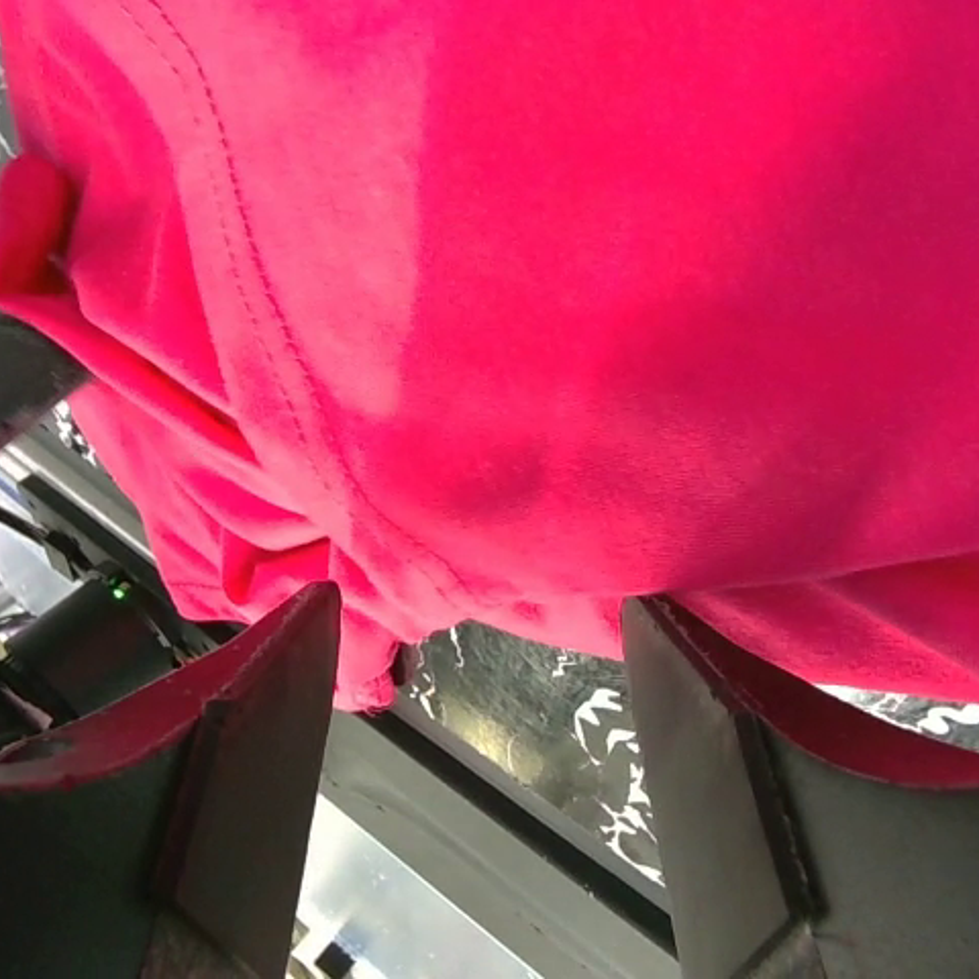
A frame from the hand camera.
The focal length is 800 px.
**How far is it, along the gripper's heading, from the fingertips to the pink cloth at (512, 315)? I need it in metres. Leave out the unit.**
0.015

**teleop check: sideways distance from claw to the pink cloth at (512, 315)? I need it in metres. Leave out the unit. Use signs: + is right.**
0.006

